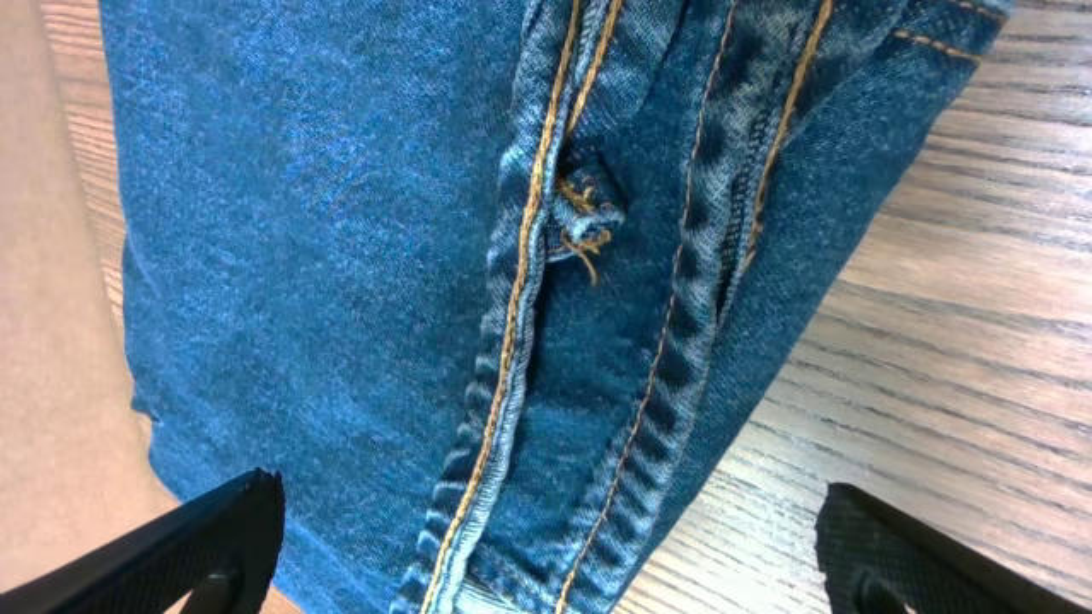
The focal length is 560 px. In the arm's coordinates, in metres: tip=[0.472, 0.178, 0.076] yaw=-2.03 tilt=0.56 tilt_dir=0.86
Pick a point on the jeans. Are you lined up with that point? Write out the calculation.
Jeans: pixel (453, 144)
Spot straight below the gripper: (636, 407)
Error right in the picture ≈ -0.056 m
Error up in the picture ≈ 0.057 m
Picture right, in the arm's axes = (cos(yaw), sin(yaw)) = (cos(-2.03), sin(-2.03)) = (-0.443, -0.896)
Picture up, in the arm's axes = (-sin(yaw), cos(yaw)) = (0.896, -0.443)
Move = error right * picture right + error up * picture up = -0.056 * (-0.443, -0.896) + 0.057 * (0.896, -0.443) = (0.076, 0.025) m
Goal = tip + move = (0.472, 0.178) + (0.076, 0.025) = (0.548, 0.203) m
Distance to move = sqrt(0.076^2 + 0.025^2) = 0.080 m
Lined up (within 0.02 m)? 0.080 >= 0.02, so no
